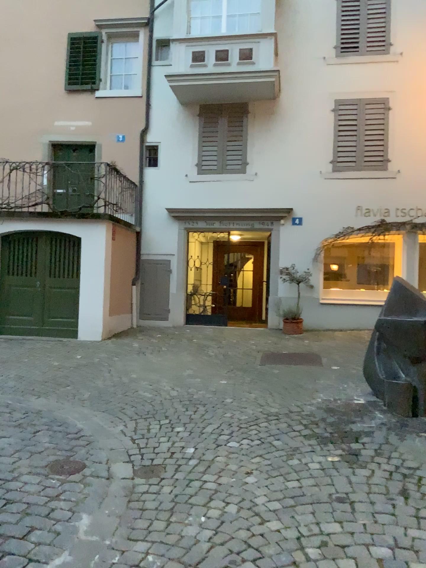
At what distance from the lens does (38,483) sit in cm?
296

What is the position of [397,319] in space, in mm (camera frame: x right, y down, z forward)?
(1634, 368, 4164)

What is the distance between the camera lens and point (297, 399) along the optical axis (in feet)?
15.2

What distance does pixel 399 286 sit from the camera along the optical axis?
4.68 meters

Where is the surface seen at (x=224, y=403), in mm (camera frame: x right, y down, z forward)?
(118, 1244, 4656)

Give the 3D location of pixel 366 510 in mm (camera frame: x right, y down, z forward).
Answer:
(840, 1269, 2574)

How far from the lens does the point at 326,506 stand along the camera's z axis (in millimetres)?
2631

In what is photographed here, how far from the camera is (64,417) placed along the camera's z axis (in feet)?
14.2

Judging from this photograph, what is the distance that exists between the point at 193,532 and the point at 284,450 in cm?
117

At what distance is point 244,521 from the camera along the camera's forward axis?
252 centimetres

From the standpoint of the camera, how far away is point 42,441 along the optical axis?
146 inches

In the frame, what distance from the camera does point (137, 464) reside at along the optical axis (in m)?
3.35

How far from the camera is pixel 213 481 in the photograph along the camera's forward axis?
302 centimetres

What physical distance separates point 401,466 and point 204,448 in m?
1.39

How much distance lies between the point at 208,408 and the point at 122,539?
2.18m
